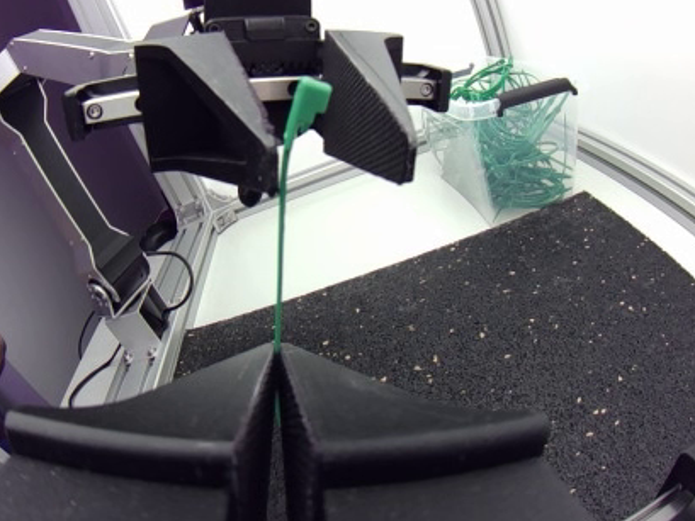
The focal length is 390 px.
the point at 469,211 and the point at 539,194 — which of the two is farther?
the point at 469,211

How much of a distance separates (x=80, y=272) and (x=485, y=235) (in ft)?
1.602

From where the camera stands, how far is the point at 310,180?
2.530 feet

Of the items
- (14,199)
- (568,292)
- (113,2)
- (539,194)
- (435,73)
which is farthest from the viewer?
(14,199)

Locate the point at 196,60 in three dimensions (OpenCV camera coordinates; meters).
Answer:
(-0.043, -0.061, 0.098)

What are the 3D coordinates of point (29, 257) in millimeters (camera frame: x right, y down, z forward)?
(-1310, -6, 1212)

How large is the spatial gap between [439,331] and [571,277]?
157 mm

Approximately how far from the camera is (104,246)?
37.9 centimetres

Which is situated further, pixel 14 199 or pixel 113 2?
pixel 14 199

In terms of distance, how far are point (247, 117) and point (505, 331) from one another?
319mm

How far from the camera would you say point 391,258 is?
1.663 feet

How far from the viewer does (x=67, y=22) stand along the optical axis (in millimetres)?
1699

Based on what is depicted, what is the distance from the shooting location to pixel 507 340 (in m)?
0.330

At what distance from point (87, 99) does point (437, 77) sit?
0.150 meters

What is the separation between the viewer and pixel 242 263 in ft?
2.033

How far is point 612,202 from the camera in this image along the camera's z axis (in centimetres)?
44.7

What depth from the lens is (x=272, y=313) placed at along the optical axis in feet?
1.533

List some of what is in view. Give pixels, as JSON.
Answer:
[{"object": "transparent bin", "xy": [553, 126]}]
